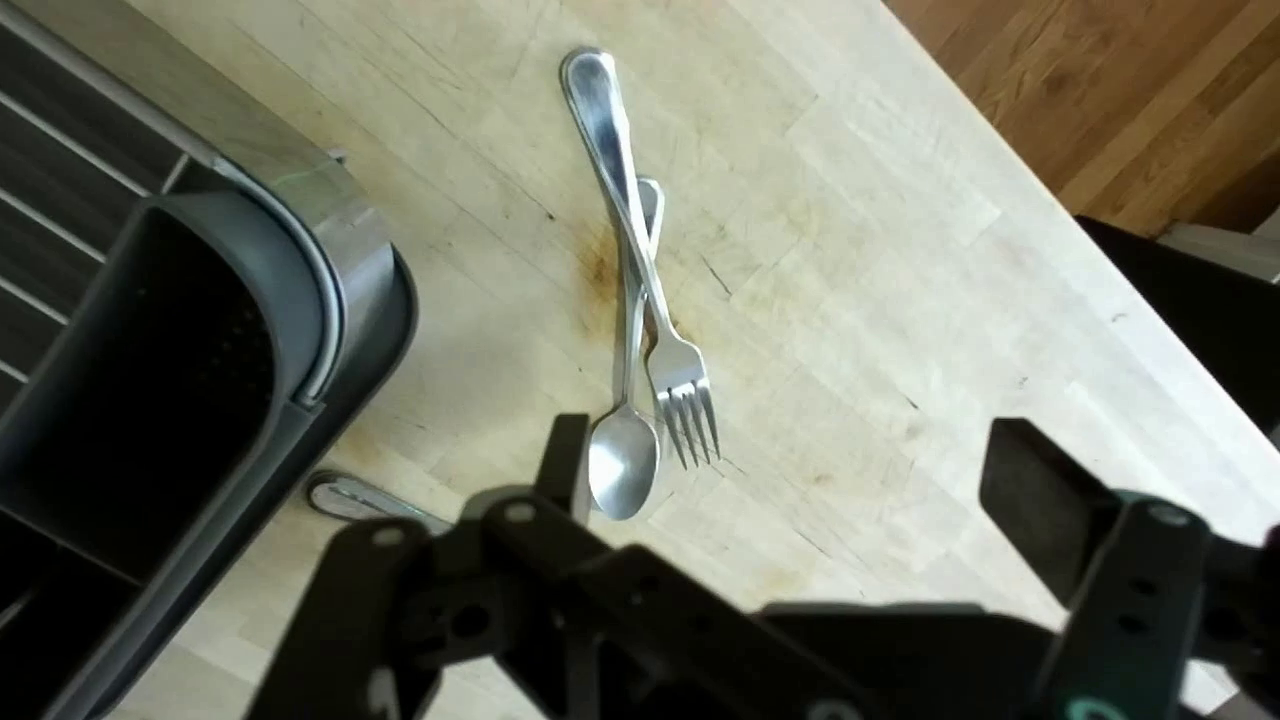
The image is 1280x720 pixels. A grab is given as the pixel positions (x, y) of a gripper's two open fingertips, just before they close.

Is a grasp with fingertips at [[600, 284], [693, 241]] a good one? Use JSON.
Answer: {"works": true}

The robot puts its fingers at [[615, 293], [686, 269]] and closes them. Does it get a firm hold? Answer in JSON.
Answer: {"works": true}

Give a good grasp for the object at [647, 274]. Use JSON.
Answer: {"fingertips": [[614, 273], [678, 251]]}

